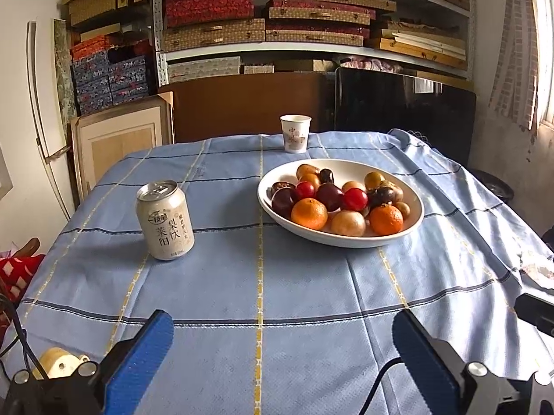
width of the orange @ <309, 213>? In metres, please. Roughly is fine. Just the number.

0.05

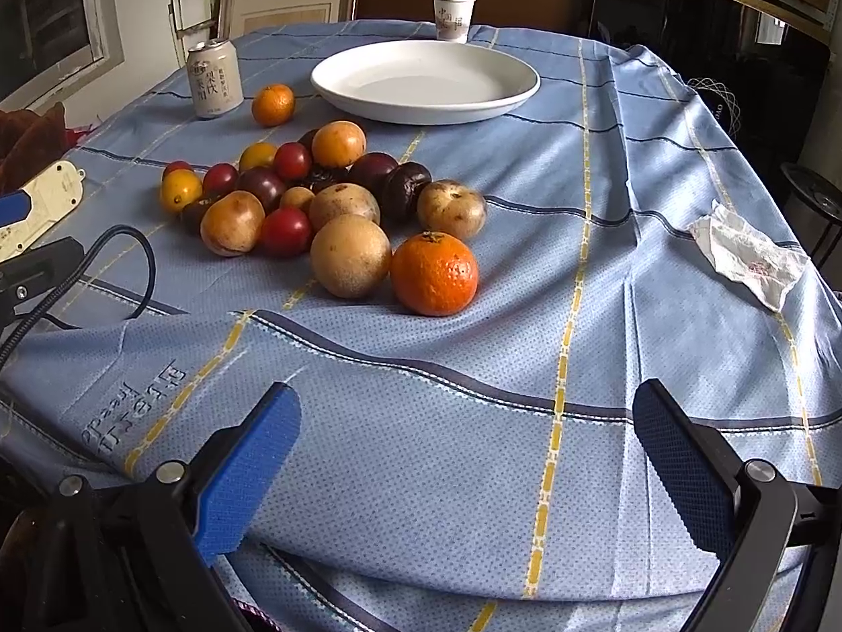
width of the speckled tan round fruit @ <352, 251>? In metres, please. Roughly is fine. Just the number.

0.04

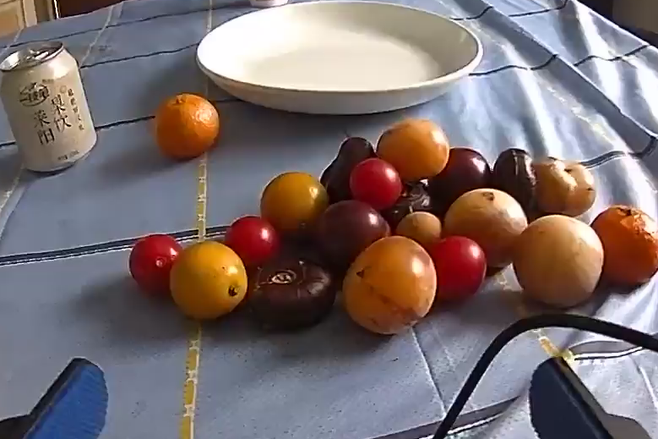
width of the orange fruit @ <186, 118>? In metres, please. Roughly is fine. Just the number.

0.05

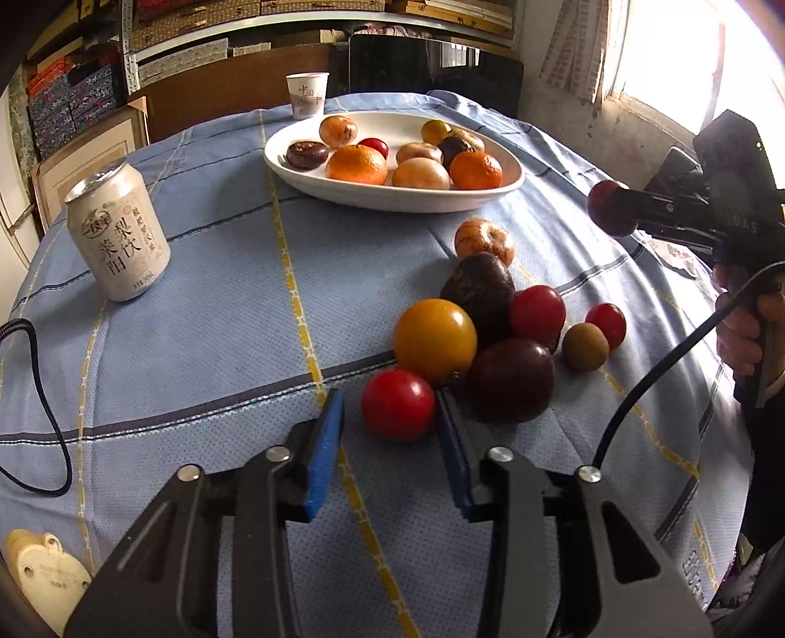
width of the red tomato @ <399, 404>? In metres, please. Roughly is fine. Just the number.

0.03

